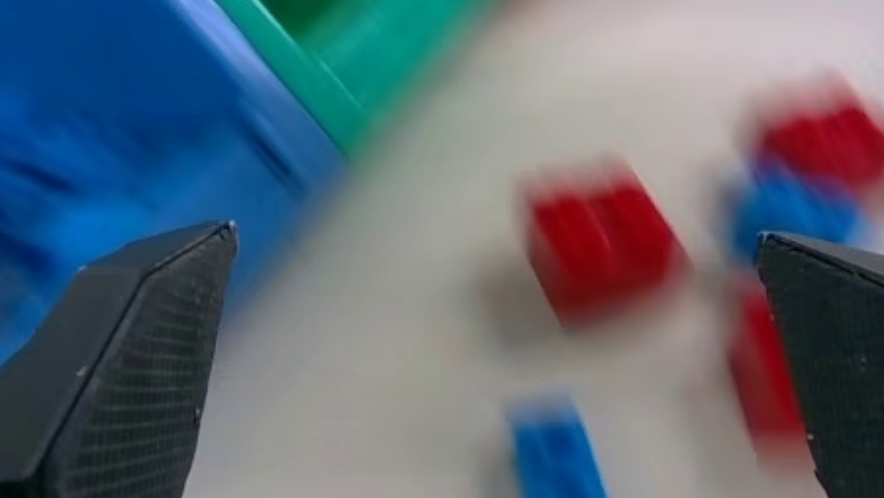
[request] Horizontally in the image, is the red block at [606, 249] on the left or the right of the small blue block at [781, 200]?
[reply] left
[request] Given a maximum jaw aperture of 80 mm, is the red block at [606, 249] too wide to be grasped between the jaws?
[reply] no
